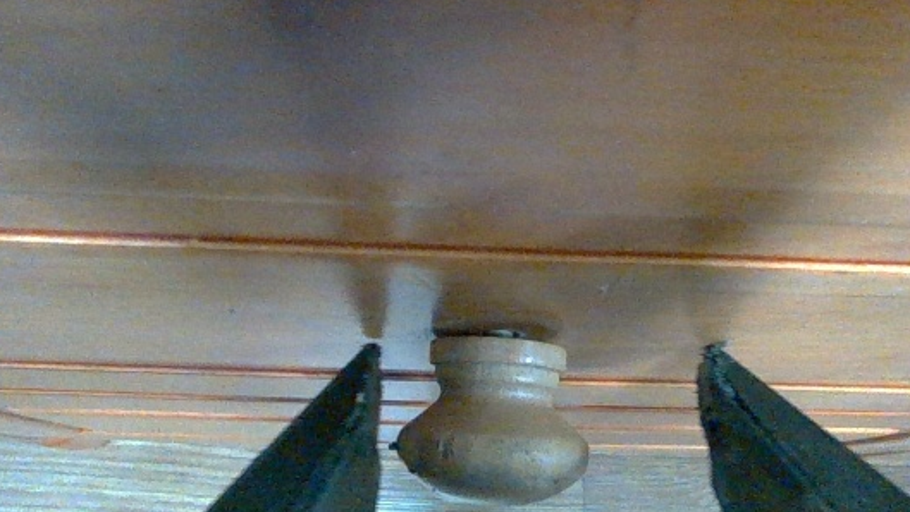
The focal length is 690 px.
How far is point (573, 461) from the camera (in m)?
0.09
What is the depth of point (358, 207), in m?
0.06
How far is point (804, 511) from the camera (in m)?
0.07
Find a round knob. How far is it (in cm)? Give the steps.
Location: (492, 440)
Endpoints: (487, 498), (503, 339)
Apparent size = √((503 - 487)² + (498 - 339)²) = 160 px
Physical size ≈ 2.0 cm
Depth = focal length × physical size / apparent size = 690 × 2.0 / 160 = 8.6 cm
